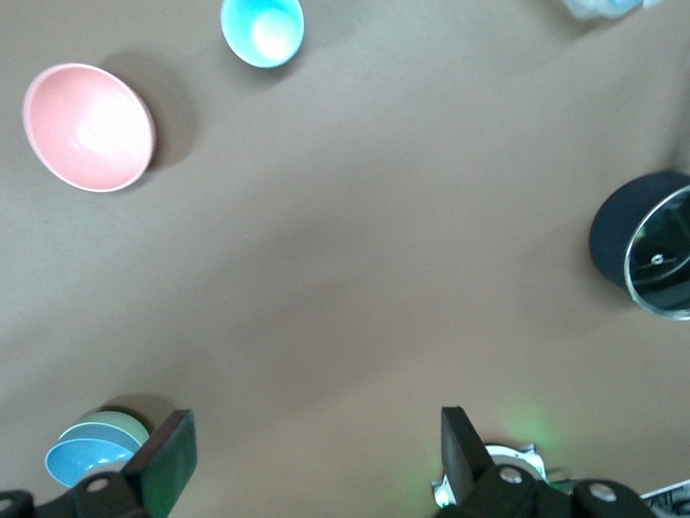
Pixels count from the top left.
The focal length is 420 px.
[request] Please report the distance between the lens and the green bowl at (113,422). (in inches) Reply in plain English.
[reply] It's roughly 24.0 inches from the lens.
[request] Would the point at (134,179) be more than 40 inches from the camera in this shot? Return a boolean.
[reply] False
[request] How long would a straight line from the point at (325,353) to the point at (45,268) be? (in inches) Reply in plain English.
[reply] Looks like 16.0 inches.
